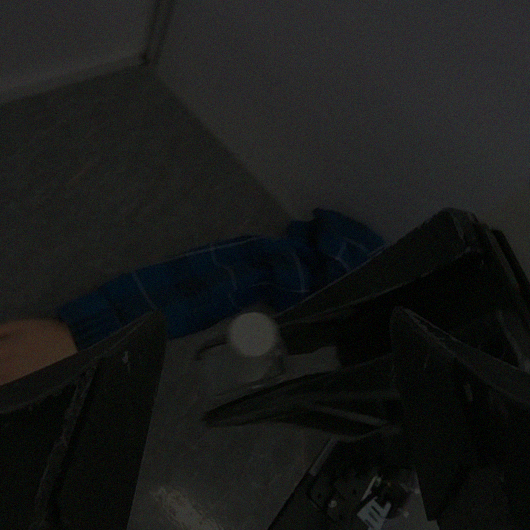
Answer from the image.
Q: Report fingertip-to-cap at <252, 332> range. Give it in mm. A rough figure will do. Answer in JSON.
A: {"answer_mm": 11}
